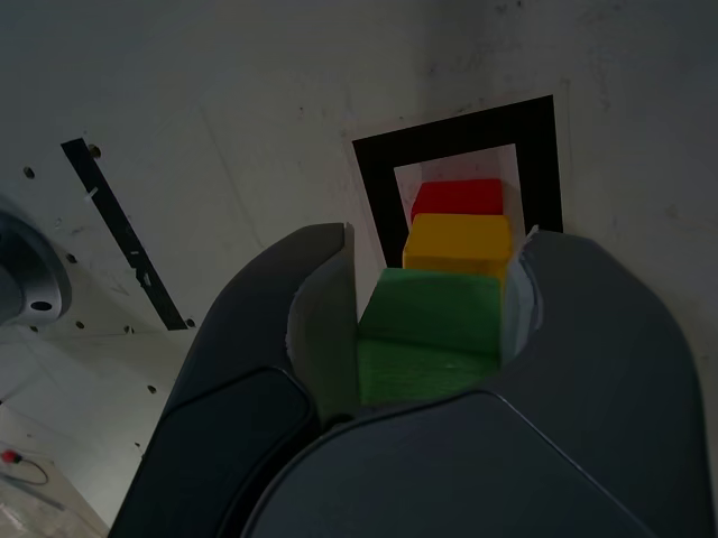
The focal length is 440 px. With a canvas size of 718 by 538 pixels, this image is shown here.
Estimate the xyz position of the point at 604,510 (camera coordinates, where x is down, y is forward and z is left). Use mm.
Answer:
(27, 48, -28)

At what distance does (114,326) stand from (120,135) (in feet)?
0.556

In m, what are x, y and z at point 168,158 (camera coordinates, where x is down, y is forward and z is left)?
(-0.067, 0.264, 0.113)

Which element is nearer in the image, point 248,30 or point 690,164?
point 690,164

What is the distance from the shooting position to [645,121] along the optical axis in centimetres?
19.1

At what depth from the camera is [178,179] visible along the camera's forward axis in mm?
270

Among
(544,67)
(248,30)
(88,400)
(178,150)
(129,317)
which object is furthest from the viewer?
(88,400)

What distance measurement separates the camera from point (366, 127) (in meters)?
0.224

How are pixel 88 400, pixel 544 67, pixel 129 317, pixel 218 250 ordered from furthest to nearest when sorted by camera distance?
pixel 88 400 > pixel 129 317 > pixel 218 250 > pixel 544 67

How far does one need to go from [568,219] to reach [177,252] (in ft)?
0.799

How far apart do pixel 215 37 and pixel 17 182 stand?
19.7 cm

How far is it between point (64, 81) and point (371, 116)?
187 mm

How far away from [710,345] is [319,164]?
23.4cm

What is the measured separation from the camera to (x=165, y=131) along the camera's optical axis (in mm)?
255

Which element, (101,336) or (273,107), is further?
(101,336)

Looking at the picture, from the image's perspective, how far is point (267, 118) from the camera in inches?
9.26

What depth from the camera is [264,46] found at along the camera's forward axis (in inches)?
8.54

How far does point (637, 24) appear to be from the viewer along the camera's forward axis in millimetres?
175

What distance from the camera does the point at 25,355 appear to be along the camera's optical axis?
416 millimetres

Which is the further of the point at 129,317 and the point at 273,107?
the point at 129,317

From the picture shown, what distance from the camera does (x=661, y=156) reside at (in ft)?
0.645

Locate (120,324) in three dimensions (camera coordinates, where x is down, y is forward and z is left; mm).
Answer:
(45, 356, 192)
